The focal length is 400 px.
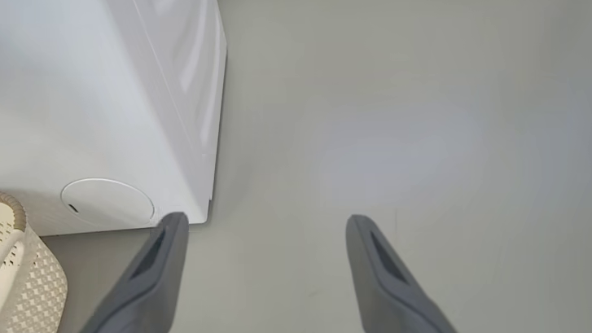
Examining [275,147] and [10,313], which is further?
[275,147]

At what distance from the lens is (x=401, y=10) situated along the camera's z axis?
0.771m

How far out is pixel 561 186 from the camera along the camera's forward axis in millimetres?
503

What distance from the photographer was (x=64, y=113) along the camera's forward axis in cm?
33.7

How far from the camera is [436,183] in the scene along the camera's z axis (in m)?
0.521

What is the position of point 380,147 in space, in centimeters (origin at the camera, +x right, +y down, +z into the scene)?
(11.7, -2.6, 56.6)

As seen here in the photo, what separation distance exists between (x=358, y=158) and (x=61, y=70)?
0.380 m

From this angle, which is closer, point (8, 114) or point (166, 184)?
point (8, 114)

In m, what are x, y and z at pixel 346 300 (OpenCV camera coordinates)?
(0.053, 0.143, 0.433)

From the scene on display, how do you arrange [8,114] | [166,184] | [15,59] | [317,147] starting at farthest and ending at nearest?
[317,147], [166,184], [8,114], [15,59]

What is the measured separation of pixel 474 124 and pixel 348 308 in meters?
0.321

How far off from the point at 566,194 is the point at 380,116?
244 mm

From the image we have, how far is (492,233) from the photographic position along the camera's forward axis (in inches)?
18.54

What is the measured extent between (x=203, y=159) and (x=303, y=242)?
6.25 inches

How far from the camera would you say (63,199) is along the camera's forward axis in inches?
17.05

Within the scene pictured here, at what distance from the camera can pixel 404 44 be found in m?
0.708

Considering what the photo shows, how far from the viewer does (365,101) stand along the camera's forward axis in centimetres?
62.7
